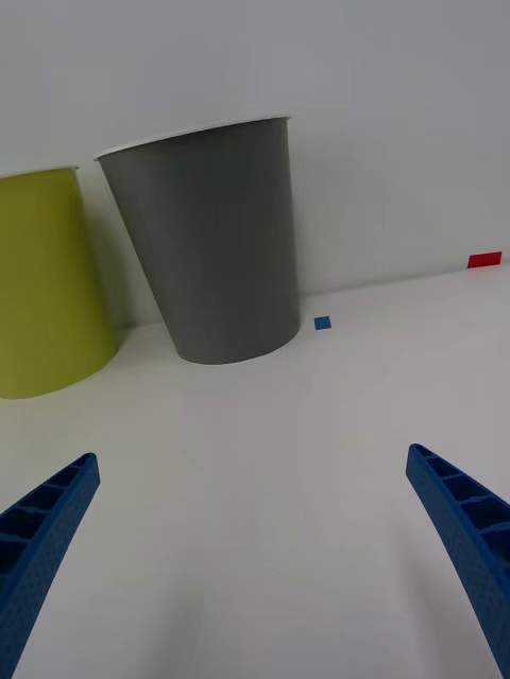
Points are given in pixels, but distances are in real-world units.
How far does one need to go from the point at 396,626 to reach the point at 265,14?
576mm

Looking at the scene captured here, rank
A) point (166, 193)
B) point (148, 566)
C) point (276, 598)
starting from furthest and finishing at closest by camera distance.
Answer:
point (166, 193)
point (148, 566)
point (276, 598)

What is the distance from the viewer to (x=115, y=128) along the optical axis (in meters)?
0.520

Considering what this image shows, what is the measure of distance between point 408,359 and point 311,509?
0.199m

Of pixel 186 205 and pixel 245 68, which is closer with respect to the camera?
pixel 186 205

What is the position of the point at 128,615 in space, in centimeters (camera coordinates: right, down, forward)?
(-6.5, 14.3, 21.4)

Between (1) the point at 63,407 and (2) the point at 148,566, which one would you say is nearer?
(2) the point at 148,566

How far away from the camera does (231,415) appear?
366 millimetres

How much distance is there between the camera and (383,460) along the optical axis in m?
0.281

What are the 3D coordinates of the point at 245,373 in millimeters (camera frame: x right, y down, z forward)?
(-8, 34, 429)

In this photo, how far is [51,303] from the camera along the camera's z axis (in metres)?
0.448

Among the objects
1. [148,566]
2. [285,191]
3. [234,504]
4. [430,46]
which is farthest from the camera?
[430,46]

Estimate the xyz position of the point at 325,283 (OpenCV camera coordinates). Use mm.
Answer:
(104, -82, 603)

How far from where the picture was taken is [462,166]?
534 millimetres

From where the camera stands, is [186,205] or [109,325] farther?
[109,325]

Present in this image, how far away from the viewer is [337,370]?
401mm

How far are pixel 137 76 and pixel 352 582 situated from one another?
1.831ft

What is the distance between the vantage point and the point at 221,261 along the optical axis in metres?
0.406

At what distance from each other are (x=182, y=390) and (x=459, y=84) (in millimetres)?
485

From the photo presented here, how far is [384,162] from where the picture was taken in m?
0.533

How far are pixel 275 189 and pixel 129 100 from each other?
25.1 centimetres

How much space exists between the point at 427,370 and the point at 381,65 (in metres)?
0.371

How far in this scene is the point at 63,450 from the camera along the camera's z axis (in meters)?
0.363
